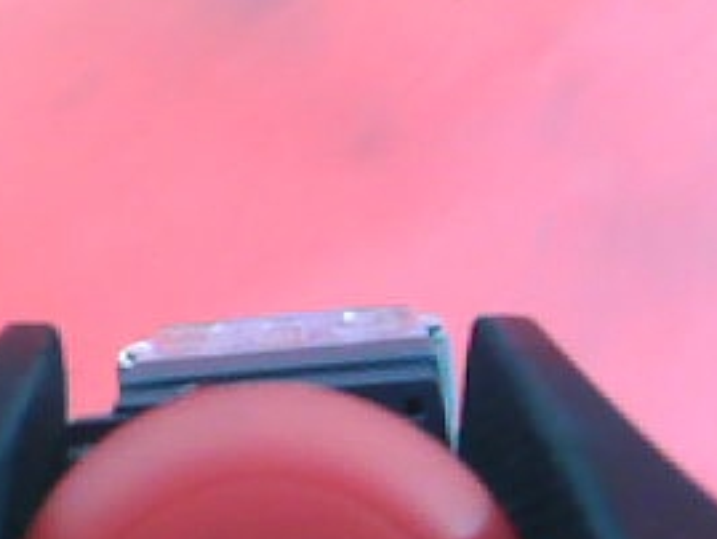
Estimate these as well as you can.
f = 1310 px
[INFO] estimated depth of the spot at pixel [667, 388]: 0.301 meters.
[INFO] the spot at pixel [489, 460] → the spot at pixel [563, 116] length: 0.212 meters.
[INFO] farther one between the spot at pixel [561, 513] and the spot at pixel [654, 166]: The spot at pixel [654, 166].
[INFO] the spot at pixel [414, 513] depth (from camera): 0.089 meters.
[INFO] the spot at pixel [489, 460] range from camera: 0.106 meters.
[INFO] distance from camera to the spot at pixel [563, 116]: 0.308 meters.
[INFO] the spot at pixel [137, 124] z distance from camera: 0.294 meters.
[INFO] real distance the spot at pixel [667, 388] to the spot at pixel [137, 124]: 0.131 meters.
